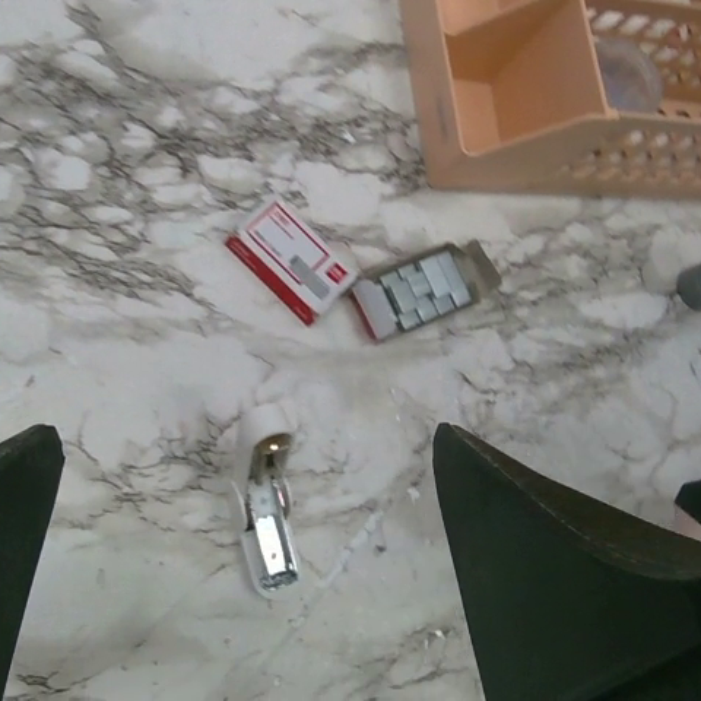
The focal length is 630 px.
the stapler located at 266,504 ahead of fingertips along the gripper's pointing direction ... 6.6 cm
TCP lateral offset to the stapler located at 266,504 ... Right: 0.3 cm
